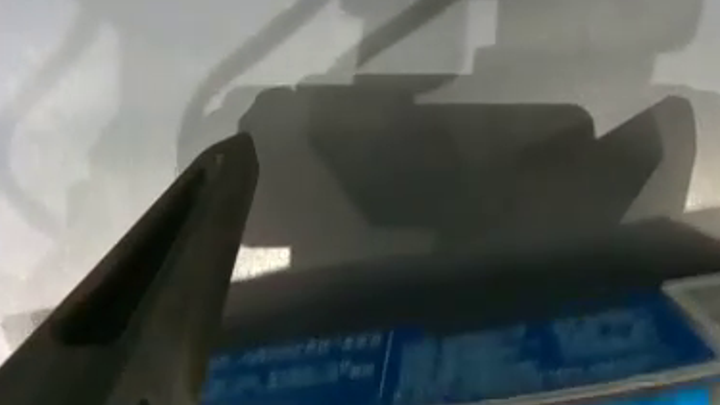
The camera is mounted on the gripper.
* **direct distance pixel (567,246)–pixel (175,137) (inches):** 3.9
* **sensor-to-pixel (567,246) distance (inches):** 6.0
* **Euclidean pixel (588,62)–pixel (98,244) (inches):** 5.0
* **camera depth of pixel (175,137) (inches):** 6.3
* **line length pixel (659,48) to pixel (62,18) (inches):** 5.5
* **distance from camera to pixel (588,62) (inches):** 5.7
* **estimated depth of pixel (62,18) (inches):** 6.3
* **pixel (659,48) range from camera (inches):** 5.6
